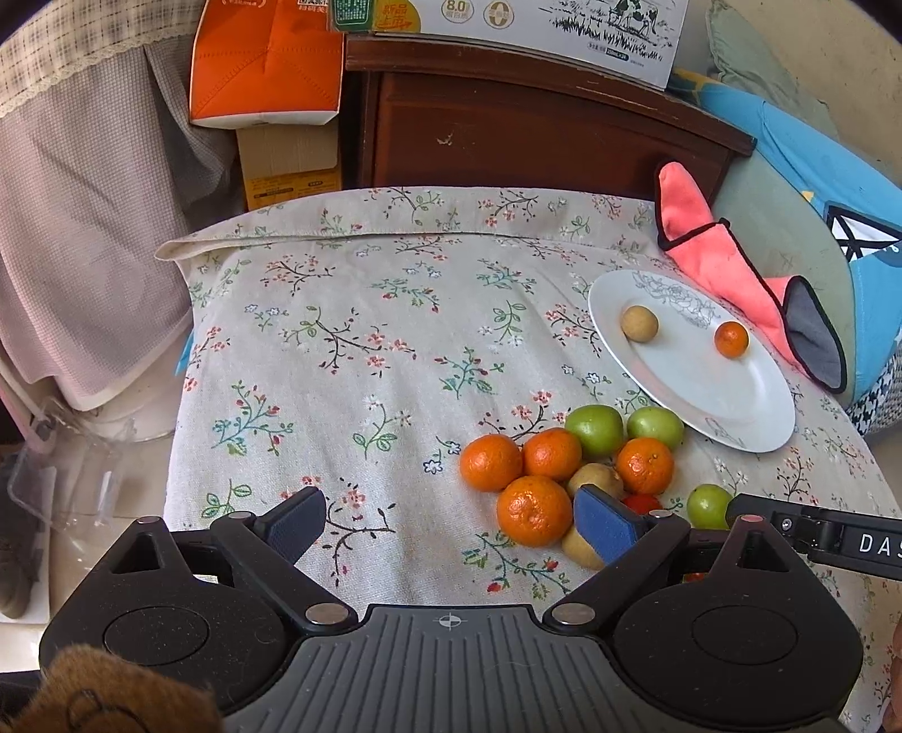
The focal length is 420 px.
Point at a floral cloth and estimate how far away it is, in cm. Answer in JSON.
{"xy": [367, 332], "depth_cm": 26.9}
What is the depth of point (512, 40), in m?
0.31
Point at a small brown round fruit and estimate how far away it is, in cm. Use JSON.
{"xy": [637, 322], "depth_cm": 28.1}
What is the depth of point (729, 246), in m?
0.39
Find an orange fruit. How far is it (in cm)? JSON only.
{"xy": [534, 507], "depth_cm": 17.5}
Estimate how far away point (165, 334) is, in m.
0.45
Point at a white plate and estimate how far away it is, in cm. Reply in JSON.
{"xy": [740, 403], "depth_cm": 27.2}
